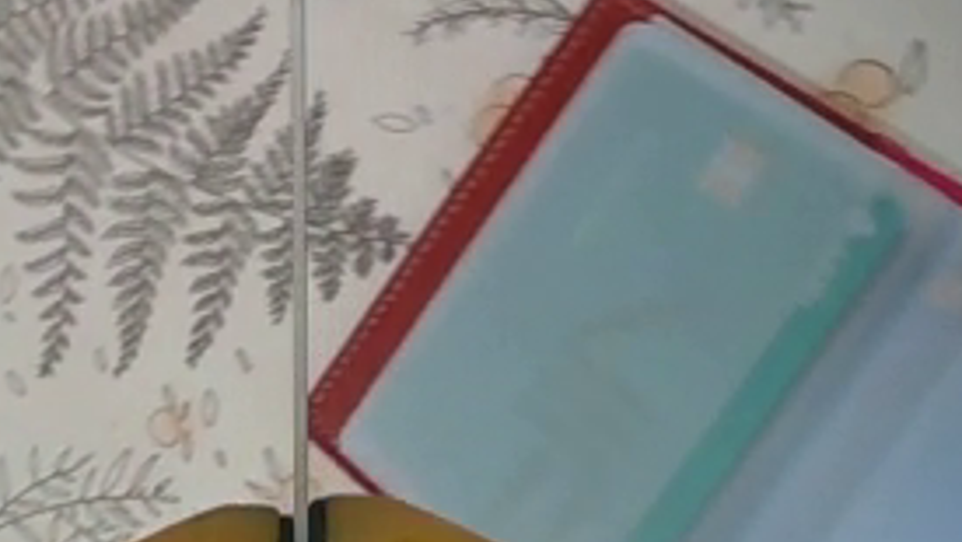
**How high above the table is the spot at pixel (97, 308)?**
0 millimeters

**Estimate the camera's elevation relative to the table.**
241 millimeters

